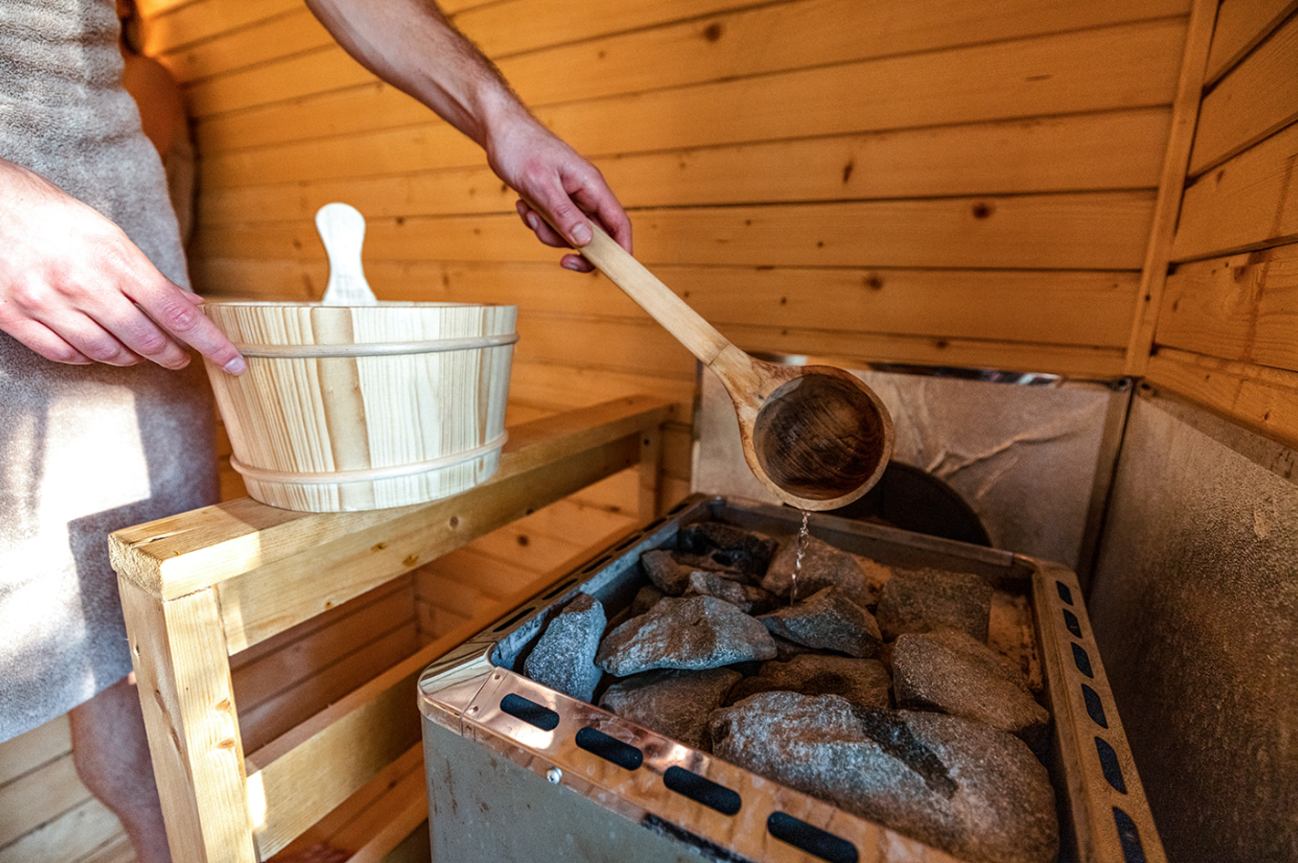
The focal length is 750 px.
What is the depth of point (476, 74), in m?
0.775
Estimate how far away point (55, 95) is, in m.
0.655
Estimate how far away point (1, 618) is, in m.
0.626
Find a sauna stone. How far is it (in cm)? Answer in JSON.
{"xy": [685, 638], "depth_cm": 62.2}
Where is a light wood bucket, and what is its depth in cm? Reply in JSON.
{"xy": [363, 400], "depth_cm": 56.8}
